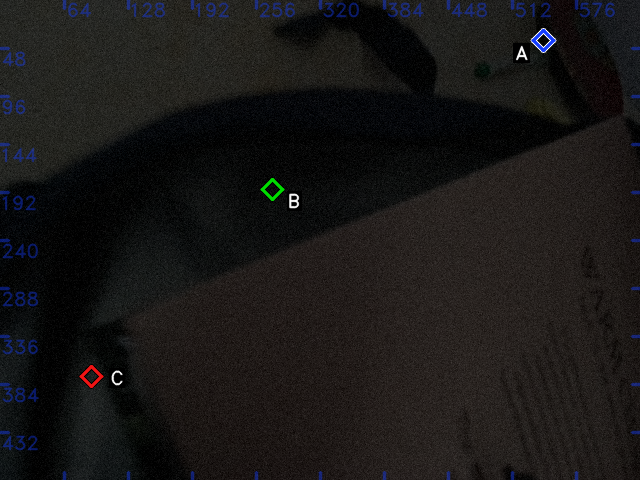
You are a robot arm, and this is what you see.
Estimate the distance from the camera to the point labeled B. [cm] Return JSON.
{"estimate_cm": 21.2}
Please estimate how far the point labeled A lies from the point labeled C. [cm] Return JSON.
{"estimate_cm": 46.5}
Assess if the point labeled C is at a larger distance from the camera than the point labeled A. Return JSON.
{"estimate": false}
